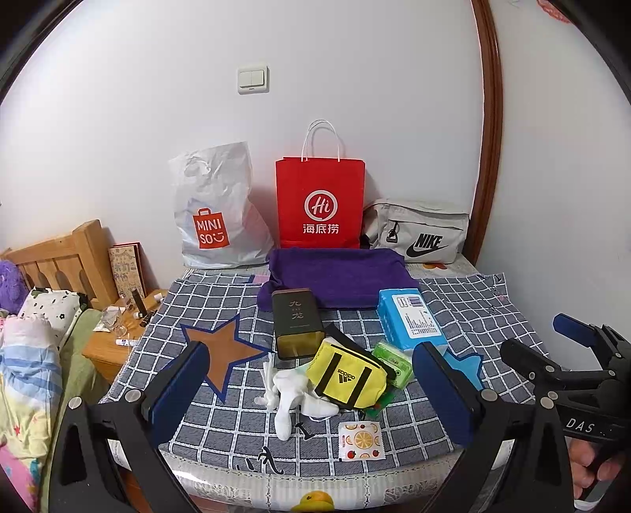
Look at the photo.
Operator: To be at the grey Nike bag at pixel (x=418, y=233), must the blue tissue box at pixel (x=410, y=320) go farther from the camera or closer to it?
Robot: farther
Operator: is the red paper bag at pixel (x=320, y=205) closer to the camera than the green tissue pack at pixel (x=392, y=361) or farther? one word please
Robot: farther
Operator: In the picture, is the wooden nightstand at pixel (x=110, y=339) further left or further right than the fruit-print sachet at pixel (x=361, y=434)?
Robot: left
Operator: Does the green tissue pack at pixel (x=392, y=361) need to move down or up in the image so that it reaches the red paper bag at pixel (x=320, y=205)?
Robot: up
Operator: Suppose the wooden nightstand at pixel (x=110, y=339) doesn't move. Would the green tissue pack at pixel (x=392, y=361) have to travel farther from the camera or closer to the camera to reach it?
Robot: farther
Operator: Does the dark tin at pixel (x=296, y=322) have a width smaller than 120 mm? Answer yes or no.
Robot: yes
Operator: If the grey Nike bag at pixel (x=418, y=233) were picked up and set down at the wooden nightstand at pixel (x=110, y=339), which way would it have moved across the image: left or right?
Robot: left
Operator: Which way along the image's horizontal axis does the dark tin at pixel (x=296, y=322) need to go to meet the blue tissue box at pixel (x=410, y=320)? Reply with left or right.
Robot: right
